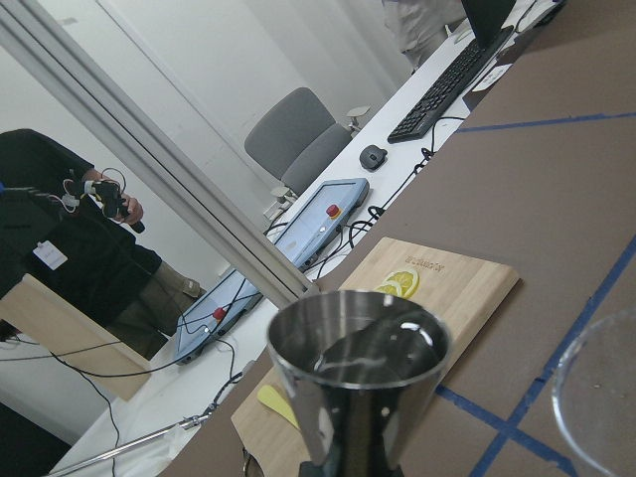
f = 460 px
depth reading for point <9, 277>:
1072 mm.
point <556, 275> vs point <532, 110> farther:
Point <532, 110>.
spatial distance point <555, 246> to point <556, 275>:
41 mm.
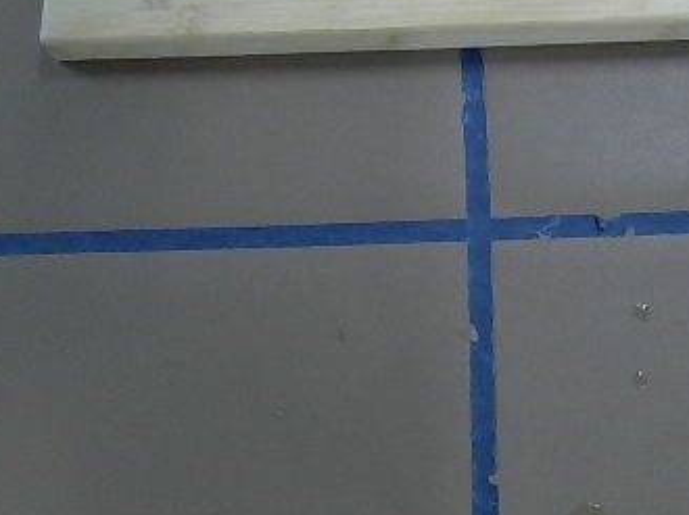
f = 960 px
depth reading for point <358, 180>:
414 mm.
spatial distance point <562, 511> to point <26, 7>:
330 mm.
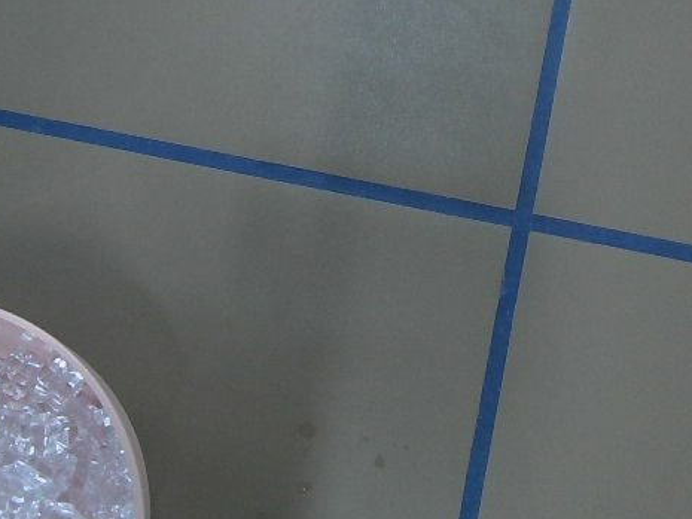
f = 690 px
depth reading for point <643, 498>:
380 mm.
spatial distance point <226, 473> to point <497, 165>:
234 mm.
